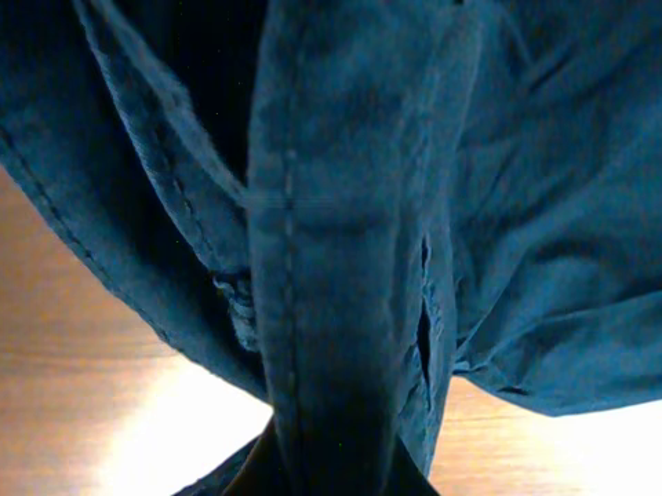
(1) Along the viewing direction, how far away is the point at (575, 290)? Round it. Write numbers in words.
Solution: twenty-eight centimetres
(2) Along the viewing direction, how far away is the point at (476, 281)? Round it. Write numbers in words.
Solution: twenty-eight centimetres
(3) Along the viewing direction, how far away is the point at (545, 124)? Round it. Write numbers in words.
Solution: twenty-seven centimetres
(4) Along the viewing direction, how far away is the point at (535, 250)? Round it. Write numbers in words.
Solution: twenty-eight centimetres
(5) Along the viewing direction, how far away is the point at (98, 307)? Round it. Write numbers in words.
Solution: thirty-six centimetres
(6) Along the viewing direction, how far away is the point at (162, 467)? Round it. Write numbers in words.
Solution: thirty-nine centimetres
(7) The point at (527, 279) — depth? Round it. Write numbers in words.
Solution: twenty-eight centimetres
